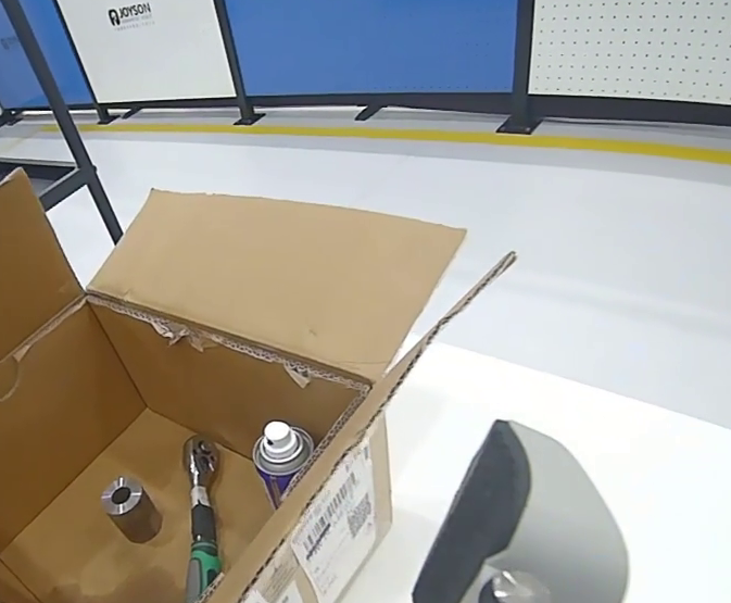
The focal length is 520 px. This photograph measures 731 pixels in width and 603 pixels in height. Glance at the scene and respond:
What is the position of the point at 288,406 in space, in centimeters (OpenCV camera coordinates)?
(-5.3, 7.8, 37.0)

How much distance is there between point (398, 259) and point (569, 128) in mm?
2197

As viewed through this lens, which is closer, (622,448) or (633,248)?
(622,448)

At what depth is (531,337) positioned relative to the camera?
1.413 metres

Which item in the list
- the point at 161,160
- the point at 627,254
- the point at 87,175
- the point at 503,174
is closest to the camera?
the point at 87,175

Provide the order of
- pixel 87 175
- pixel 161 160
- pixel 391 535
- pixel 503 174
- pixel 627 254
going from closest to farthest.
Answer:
pixel 391 535, pixel 87 175, pixel 627 254, pixel 503 174, pixel 161 160

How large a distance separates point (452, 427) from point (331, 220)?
21.4cm

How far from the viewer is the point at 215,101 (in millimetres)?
3036

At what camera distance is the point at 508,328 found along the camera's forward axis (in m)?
1.436

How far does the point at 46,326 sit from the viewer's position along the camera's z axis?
0.418m

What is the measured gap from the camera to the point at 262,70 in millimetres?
2827

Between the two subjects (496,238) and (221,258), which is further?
(496,238)

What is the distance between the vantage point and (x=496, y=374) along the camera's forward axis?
1.712ft

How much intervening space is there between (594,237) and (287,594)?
1.640 metres

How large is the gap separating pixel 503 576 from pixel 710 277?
5.547 ft

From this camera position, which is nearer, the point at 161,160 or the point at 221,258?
the point at 221,258

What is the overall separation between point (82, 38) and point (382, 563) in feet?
12.189

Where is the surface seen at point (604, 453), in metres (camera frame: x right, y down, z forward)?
(0.188, 0.124, 0.446)

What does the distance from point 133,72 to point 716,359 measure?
3.180 meters

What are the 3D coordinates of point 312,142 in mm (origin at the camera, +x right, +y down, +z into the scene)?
(-245, -709, 2587)

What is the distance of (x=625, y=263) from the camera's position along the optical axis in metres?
1.617

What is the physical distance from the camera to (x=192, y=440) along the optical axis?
0.453 meters

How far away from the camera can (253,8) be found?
8.745ft
